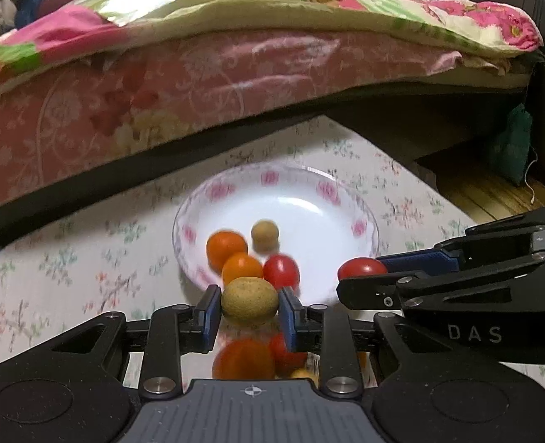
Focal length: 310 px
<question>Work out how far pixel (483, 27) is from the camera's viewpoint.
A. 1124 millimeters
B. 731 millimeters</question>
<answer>B</answer>
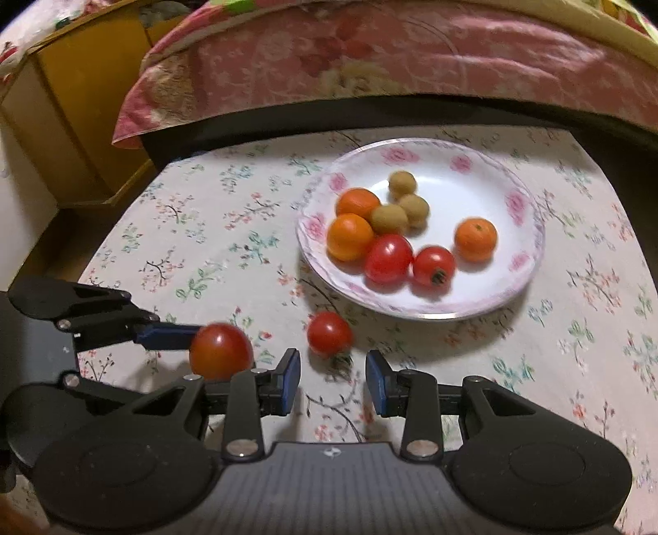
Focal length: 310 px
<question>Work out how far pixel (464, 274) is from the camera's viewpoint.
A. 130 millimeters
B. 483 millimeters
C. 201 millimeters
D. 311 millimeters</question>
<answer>C</answer>
